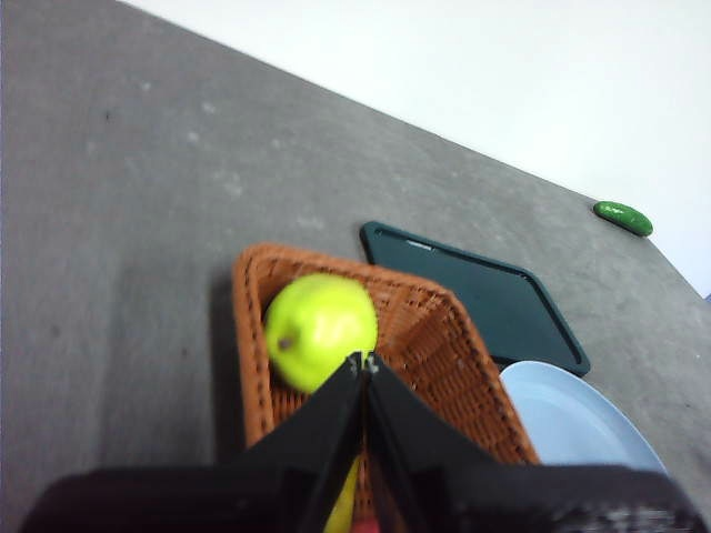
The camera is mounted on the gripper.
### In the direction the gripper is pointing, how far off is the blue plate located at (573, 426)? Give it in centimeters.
Around 28.1 centimeters

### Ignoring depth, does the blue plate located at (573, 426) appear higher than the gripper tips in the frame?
No

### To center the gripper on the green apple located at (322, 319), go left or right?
Left

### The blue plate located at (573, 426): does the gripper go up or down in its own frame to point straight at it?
Down

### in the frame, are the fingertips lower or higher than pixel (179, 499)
Higher

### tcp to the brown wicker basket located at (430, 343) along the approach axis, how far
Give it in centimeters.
Around 24.6 centimeters

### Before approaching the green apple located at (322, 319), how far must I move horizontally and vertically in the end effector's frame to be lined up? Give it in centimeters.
Left: 2.4 centimeters / down: 6.0 centimeters

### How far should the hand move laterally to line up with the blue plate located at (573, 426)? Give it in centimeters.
Right: 19.8 centimeters

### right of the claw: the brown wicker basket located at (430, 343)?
Yes

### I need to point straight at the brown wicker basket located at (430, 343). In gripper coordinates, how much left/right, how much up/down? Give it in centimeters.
Right: 5.4 centimeters / down: 12.9 centimeters

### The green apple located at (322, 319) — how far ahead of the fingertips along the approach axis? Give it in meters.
Around 0.151 meters

